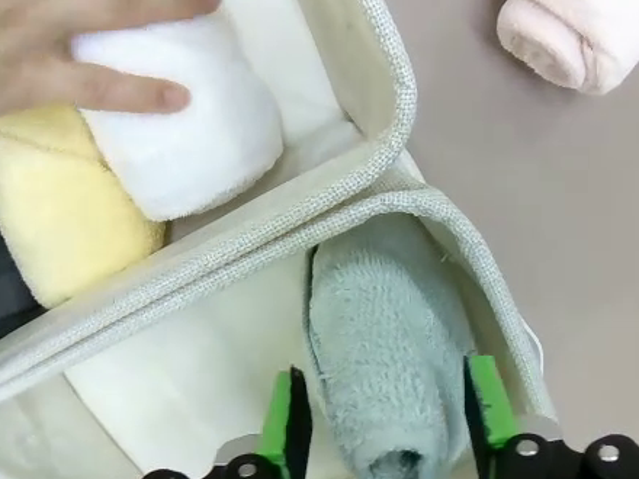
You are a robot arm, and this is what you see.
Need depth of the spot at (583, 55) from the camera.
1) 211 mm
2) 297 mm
1) 211 mm

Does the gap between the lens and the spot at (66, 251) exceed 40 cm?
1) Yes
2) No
2) No

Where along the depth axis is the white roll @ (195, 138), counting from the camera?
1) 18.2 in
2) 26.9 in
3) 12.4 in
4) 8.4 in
4) 8.4 in

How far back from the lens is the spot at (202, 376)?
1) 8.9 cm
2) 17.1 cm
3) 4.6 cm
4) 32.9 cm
4) 32.9 cm

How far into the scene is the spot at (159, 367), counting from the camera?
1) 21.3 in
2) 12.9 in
2) 12.9 in

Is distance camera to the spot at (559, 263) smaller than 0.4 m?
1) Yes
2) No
1) Yes

